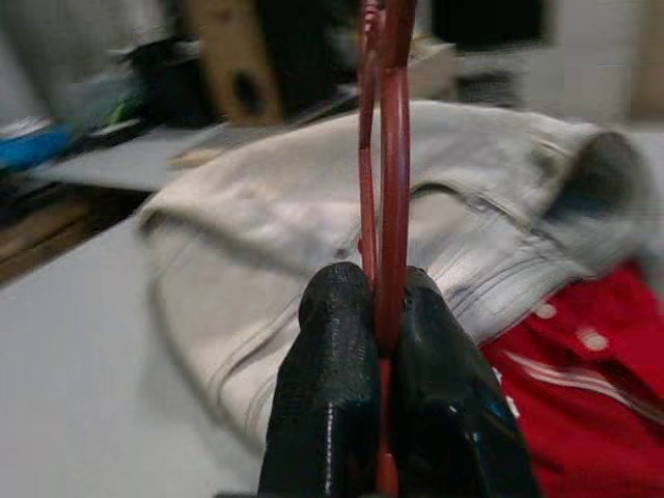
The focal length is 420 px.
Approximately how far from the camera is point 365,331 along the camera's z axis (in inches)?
2.62

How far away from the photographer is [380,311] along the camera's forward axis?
67 mm

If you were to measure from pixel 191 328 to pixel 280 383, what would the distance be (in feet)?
0.921

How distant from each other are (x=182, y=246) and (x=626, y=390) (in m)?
0.310

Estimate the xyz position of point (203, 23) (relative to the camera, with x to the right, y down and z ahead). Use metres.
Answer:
(-0.265, -0.463, 0.862)

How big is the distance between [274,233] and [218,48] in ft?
2.360

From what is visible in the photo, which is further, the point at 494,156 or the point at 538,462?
the point at 494,156

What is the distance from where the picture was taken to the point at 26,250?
105.1 centimetres

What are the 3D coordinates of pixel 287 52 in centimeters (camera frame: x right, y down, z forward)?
(-9.7, -41.8, 89.6)

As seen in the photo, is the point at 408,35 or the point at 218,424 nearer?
the point at 408,35

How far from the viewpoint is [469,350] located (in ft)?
0.210

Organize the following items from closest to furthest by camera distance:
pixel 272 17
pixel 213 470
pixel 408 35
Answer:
pixel 408 35
pixel 213 470
pixel 272 17

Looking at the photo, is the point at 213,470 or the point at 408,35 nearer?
the point at 408,35

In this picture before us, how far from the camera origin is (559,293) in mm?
271

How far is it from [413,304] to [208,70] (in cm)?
98.9

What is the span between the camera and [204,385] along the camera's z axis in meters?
0.305

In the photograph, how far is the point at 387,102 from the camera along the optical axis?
0.205 ft

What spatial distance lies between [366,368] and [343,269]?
0.028 metres

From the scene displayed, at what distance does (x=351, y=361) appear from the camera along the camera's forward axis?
61 millimetres

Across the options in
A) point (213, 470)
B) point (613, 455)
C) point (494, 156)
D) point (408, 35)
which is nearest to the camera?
point (408, 35)

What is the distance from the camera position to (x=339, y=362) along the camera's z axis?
0.199 feet

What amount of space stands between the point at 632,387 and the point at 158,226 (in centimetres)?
33.8

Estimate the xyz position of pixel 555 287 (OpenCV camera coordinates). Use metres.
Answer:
(0.144, 0.025, 0.272)
